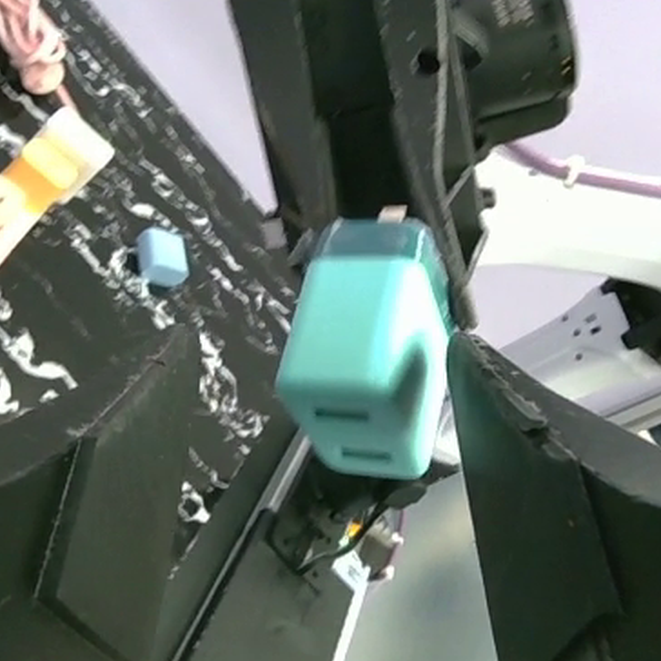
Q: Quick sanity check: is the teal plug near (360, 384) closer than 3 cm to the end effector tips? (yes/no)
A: Yes.
